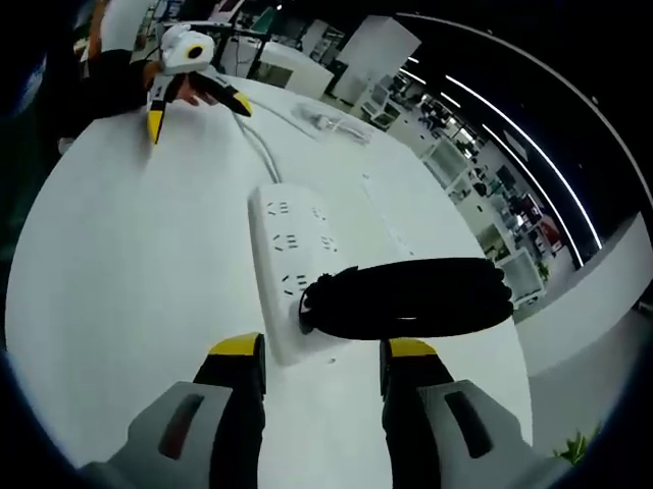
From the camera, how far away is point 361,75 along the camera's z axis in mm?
3446

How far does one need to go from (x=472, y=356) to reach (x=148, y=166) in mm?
615

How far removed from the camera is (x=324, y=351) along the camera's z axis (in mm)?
168

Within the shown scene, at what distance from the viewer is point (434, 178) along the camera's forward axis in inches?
33.66

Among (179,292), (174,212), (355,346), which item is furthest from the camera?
(355,346)

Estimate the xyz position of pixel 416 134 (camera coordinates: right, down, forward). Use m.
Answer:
(1.178, -1.415, 2.331)

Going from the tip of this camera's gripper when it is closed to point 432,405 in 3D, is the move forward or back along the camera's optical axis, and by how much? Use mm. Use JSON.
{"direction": "back", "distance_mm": 75}

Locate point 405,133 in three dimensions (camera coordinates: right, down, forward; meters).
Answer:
(1.068, -1.475, 2.447)

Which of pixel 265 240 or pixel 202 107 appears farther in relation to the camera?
pixel 202 107

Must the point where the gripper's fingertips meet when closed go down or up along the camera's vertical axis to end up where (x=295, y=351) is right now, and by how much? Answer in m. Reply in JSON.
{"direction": "down", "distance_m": 0.035}

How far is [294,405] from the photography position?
0.152 meters

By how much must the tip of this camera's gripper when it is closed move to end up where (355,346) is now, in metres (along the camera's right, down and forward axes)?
(0.024, 0.062, 0.099)

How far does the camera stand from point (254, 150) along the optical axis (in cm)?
33.0

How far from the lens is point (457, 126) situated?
389.4 cm

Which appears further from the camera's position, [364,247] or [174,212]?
[364,247]

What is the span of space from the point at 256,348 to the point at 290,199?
197 millimetres

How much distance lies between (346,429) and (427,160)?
7.927 ft

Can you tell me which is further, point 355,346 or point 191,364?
point 355,346

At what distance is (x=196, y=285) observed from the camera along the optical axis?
16.7 cm

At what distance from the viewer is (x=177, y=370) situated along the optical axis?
4.59 inches

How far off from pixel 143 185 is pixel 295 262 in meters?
0.203

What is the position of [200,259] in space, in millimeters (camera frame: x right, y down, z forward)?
(-120, 14, 183)

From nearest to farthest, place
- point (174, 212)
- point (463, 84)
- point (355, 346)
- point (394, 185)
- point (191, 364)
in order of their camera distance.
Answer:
point (191, 364) → point (174, 212) → point (355, 346) → point (394, 185) → point (463, 84)

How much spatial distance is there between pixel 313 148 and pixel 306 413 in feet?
1.487

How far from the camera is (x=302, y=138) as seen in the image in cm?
43.5

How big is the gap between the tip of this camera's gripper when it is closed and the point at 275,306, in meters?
0.077

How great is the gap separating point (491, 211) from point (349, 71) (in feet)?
12.871
